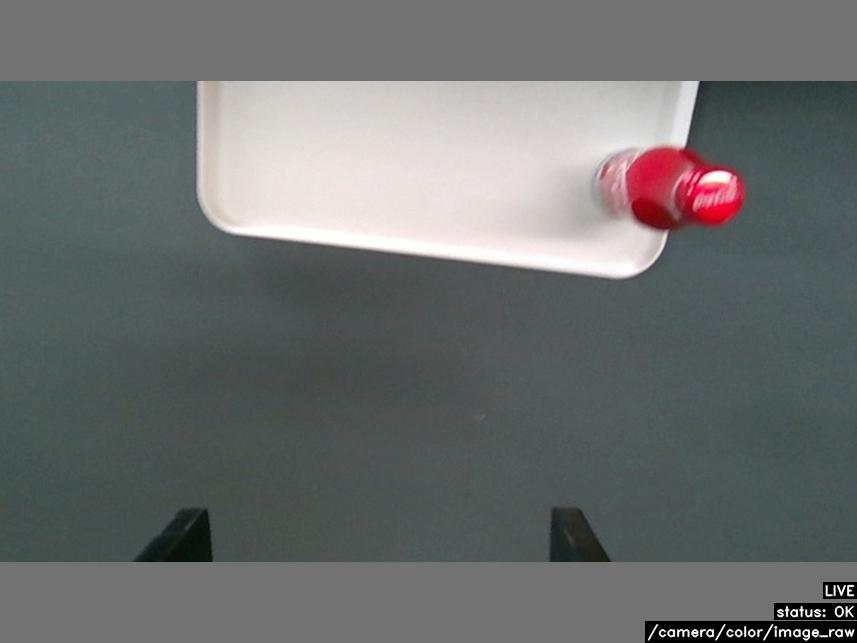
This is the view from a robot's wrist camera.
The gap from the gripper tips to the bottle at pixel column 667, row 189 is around 0.25 metres.
